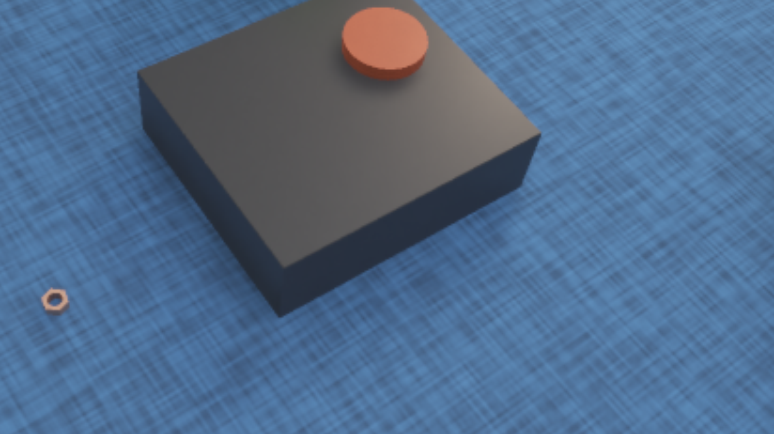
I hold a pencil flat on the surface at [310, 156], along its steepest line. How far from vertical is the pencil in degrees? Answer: 90
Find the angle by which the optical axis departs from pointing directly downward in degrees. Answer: 36
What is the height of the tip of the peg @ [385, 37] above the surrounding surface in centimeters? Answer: 1
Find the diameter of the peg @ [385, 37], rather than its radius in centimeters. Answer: 5
